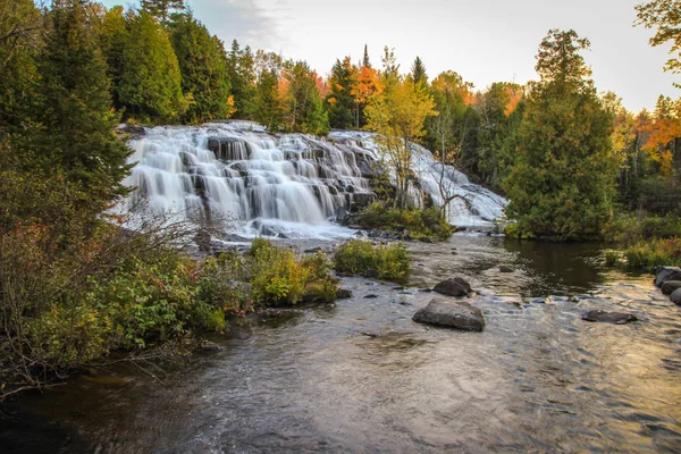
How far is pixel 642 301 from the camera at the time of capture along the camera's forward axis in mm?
10758

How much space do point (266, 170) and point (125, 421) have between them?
77.0ft

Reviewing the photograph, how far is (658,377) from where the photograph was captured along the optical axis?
6.45m

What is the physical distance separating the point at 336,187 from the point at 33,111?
19871mm

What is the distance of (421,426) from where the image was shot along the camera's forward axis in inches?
203

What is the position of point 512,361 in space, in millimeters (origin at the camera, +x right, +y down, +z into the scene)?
(2924, 2287, 7055)

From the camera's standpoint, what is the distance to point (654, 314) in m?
9.61

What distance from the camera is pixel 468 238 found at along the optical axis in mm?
25594

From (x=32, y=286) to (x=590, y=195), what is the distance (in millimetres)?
27091

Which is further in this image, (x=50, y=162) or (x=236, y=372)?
(x=50, y=162)

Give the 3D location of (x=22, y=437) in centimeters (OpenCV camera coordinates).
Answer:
(-360, 238, 469)

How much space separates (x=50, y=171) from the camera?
10062mm

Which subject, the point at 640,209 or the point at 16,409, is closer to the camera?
the point at 16,409

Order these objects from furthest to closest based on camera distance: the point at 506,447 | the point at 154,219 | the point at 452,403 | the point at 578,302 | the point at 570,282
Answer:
1. the point at 570,282
2. the point at 578,302
3. the point at 154,219
4. the point at 452,403
5. the point at 506,447

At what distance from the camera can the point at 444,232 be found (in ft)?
84.2

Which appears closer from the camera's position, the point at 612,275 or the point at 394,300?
the point at 394,300

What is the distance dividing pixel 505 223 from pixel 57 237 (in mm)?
29219

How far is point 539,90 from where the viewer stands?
27.7 meters

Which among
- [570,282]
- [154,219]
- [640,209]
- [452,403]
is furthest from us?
[640,209]

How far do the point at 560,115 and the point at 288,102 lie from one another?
86.8 ft

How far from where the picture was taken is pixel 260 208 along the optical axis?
24828mm

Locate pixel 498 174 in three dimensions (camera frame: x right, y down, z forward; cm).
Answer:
(1839, -613, 4819)

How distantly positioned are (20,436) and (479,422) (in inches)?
212
